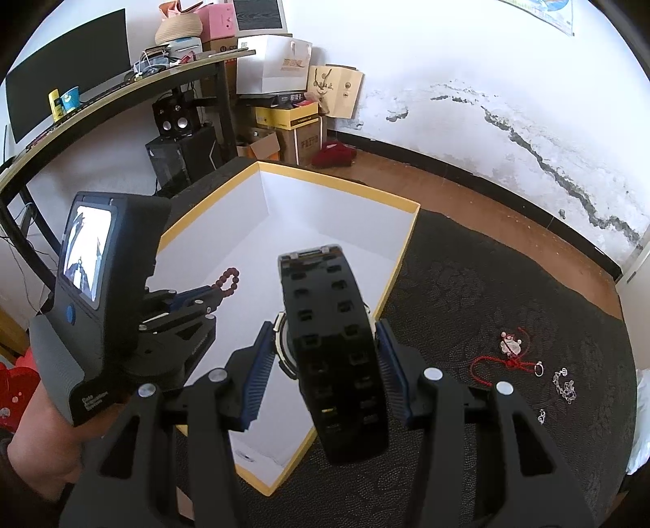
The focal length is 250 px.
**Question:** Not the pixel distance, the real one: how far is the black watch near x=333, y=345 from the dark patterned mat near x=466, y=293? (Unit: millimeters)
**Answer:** I'd say 301 millimeters.

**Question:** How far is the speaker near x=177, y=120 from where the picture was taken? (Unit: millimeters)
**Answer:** It's about 784 millimeters away.

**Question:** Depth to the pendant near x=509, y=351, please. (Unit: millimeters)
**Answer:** Roughly 250 millimeters.

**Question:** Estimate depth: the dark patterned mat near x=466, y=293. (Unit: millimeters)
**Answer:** 317 millimeters, roughly.

